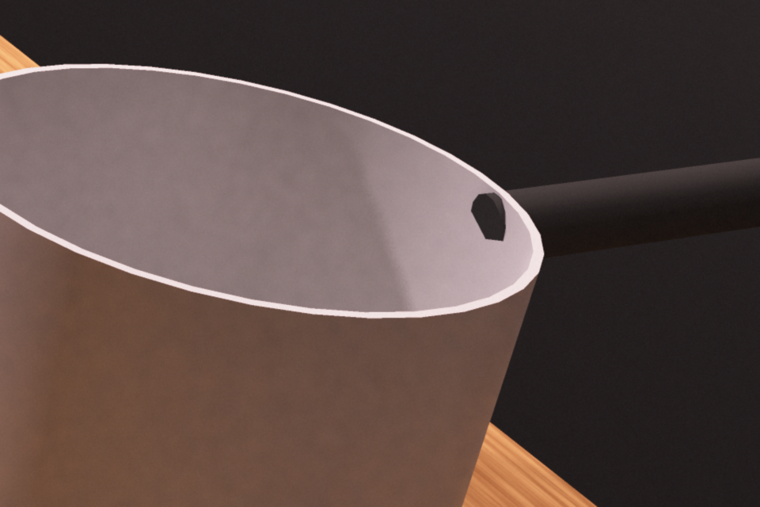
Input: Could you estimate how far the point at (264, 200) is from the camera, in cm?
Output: about 62.7 centimetres
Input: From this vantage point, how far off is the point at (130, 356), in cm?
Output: about 46.9 centimetres
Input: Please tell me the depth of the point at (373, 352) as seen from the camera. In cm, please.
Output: about 47.6 centimetres
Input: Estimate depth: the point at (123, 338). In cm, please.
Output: about 46.7 centimetres
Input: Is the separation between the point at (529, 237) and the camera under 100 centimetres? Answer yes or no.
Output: yes
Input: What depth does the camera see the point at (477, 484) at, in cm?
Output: about 61.2 centimetres
